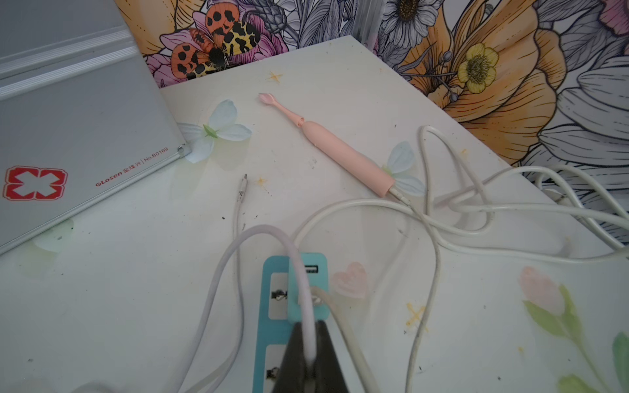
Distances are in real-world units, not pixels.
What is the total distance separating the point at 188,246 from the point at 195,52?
0.987ft

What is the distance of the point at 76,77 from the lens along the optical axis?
0.17 m

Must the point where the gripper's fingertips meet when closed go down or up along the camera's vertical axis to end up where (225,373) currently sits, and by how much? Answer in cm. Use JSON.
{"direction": "down", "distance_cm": 7.6}

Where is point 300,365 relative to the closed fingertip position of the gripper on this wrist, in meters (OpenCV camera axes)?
(-0.003, -0.004, -0.026)

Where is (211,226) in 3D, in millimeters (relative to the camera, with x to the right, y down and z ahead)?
(-103, 21, 235)

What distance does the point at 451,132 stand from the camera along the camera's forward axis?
334mm

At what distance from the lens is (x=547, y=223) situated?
0.27 meters

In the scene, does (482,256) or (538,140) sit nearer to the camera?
(482,256)

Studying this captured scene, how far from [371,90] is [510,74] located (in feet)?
0.64

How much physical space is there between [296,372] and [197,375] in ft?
0.53

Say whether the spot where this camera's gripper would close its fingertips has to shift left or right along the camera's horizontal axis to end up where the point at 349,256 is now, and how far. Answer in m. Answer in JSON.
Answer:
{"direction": "right", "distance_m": 0.042}

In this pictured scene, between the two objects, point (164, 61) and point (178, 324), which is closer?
point (178, 324)

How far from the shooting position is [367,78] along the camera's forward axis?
1.251 feet

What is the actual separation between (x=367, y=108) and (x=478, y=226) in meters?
0.21

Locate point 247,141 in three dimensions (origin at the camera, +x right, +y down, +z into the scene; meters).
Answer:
(-0.082, -0.079, 0.294)

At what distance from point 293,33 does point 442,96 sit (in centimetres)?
30.4

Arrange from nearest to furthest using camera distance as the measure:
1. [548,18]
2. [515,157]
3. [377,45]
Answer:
[548,18], [515,157], [377,45]

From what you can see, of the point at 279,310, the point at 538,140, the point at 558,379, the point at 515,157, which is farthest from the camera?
the point at 515,157

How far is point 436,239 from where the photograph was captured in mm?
247

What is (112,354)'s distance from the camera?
0.18 m

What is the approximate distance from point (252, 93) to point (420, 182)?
0.894 ft

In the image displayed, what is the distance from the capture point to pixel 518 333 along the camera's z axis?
21.0cm

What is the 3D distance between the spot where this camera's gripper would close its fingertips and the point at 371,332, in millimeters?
133

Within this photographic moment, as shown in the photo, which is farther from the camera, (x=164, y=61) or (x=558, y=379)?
(x=164, y=61)

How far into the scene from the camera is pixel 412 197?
0.27 metres

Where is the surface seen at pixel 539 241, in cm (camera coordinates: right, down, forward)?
(27.1, 4.0, 25.8)

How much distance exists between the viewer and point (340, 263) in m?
0.23
